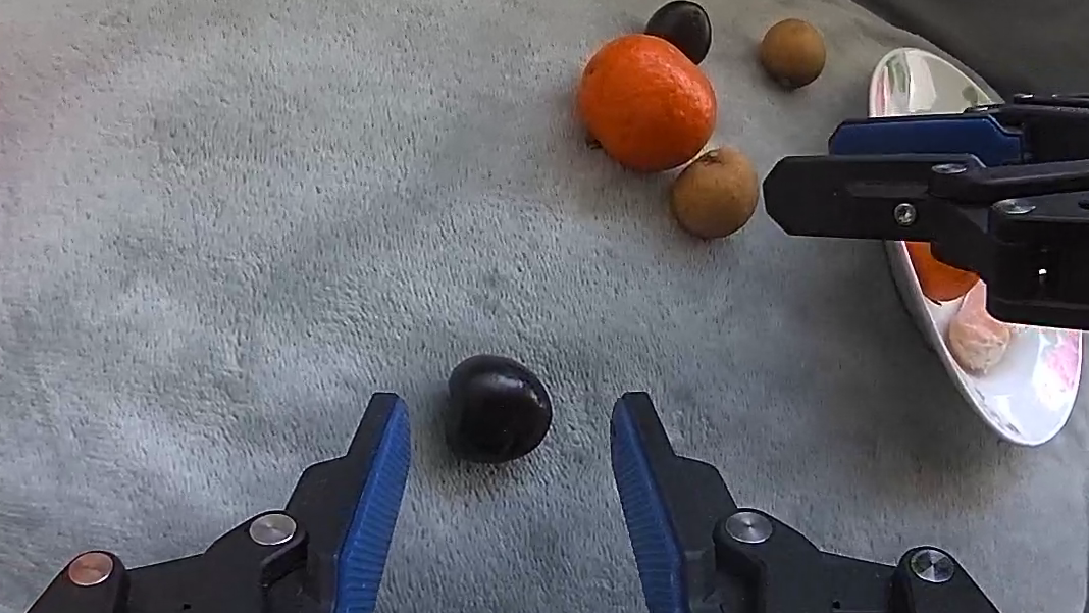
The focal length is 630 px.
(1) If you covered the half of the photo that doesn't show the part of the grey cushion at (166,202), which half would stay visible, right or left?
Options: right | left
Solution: left
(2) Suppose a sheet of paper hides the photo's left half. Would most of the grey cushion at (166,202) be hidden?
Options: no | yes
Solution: yes
